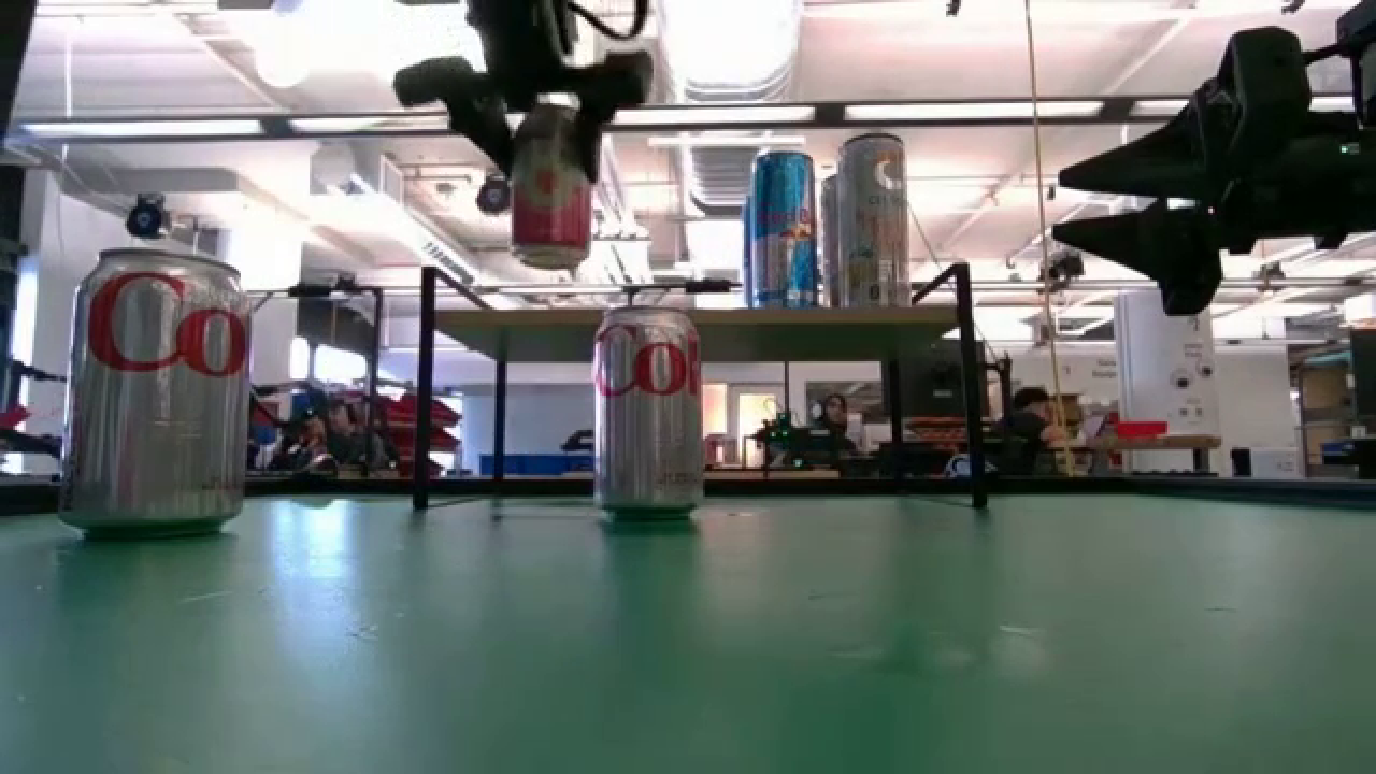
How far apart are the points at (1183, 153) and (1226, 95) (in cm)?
6.5
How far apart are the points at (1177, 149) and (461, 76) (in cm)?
47.6
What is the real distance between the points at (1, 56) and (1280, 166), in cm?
72.3
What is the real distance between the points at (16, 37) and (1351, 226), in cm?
77.1
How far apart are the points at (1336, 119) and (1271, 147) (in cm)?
8.8
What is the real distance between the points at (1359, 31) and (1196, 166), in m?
0.135
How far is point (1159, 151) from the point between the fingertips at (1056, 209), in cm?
6.2
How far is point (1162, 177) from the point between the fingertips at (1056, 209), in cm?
6.6
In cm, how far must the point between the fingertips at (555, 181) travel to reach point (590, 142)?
6.9
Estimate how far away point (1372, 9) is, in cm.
39.0
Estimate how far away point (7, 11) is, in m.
0.403
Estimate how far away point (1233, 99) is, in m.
0.417
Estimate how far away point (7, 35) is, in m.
0.405
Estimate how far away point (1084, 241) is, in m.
0.459
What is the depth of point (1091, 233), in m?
0.461
